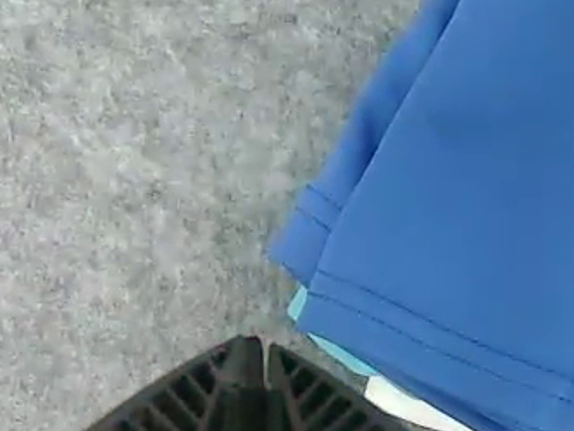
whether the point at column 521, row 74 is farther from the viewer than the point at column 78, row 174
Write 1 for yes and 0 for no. 0
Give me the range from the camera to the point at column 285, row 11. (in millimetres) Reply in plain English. 286 mm, roughly.
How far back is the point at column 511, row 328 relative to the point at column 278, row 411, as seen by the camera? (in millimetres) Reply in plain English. 104 mm, approximately.
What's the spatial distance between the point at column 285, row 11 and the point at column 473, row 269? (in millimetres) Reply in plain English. About 123 mm apart.
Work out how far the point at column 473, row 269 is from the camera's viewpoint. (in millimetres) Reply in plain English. 225 mm from the camera.
